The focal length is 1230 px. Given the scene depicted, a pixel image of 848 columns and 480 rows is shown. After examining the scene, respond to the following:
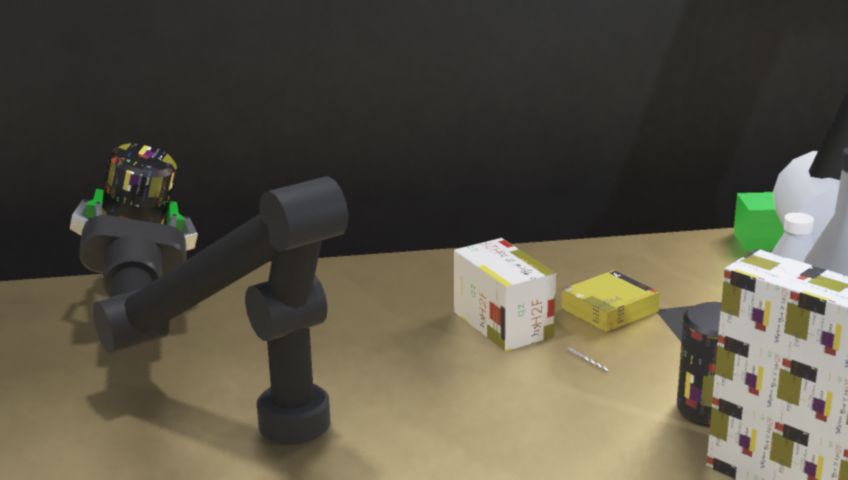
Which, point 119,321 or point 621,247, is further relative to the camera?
point 621,247

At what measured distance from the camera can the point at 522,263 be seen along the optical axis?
4.682ft

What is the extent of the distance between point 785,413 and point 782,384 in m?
0.029

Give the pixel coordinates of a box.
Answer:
(504,293)

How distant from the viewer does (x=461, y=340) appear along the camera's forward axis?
4.706 ft

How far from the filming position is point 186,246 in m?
1.462

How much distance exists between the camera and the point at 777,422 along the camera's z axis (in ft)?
3.666

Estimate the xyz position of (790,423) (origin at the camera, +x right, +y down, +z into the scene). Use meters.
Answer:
(0.331, 0.166, 1.108)

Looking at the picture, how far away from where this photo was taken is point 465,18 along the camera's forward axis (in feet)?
5.735

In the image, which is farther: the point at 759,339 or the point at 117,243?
the point at 117,243

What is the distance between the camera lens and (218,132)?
1765 mm

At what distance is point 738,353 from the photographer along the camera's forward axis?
1124mm

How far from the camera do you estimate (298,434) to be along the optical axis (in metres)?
1.232

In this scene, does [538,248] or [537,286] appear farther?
[538,248]

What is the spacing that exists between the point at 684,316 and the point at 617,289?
0.787 feet

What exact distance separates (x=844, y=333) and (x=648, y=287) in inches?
18.01

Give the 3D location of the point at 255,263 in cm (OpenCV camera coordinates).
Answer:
(-16.0, 2.2, 116.2)

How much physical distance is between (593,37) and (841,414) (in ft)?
2.800
